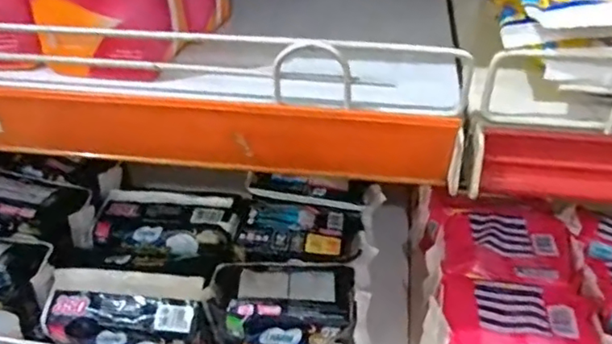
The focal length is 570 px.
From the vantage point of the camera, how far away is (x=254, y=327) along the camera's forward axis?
1.512ft

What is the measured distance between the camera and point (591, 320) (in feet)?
1.530

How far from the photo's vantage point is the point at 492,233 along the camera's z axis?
1.756 ft

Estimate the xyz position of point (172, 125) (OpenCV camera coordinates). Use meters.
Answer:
(-0.082, -0.029, 0.345)

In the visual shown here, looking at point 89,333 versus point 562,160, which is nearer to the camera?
point 562,160

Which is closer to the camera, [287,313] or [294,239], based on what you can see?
[287,313]

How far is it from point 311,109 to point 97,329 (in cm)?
30.8

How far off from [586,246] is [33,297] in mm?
494

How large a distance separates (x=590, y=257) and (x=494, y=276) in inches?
3.65

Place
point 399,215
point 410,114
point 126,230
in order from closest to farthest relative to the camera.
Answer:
point 410,114, point 126,230, point 399,215

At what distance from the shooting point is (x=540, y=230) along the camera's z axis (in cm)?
53.9

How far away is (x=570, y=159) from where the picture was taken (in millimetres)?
309

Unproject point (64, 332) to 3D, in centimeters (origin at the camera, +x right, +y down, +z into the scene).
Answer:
(-21.1, 13.9, 49.4)

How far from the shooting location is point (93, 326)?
1.602ft

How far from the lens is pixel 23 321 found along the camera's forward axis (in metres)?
0.498

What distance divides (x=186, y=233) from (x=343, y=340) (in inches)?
7.39

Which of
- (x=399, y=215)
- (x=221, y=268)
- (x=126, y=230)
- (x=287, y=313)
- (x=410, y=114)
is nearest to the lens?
(x=410, y=114)

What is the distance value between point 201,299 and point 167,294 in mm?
30

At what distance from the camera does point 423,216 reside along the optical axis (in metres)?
0.606

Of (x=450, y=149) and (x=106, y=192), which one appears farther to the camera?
(x=106, y=192)

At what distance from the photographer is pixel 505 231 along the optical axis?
0.537m

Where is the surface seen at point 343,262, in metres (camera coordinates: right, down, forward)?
(0.033, 0.080, 0.517)

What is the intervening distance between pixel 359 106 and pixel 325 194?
276 mm
